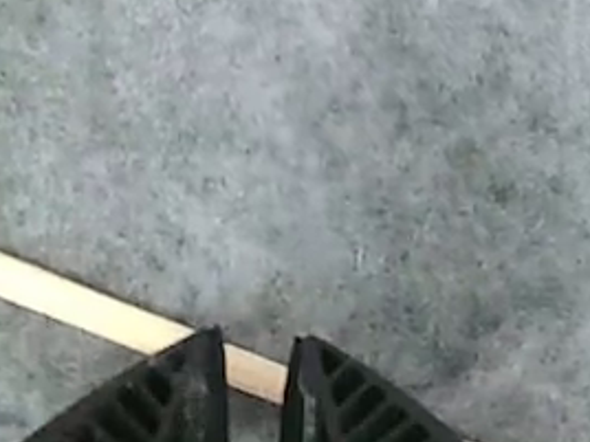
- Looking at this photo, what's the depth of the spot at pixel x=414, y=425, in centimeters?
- Looks like 11.2 centimeters.
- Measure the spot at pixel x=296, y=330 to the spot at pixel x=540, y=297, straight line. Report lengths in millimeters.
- Straight line: 46 millimeters.
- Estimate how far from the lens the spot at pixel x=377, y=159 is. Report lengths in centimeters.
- The depth is 16.3 centimeters.
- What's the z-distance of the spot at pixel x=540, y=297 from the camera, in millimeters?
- It's about 172 millimeters away.
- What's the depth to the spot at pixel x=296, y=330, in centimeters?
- Its depth is about 15.5 centimeters.
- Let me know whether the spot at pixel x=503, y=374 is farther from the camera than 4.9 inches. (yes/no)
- yes
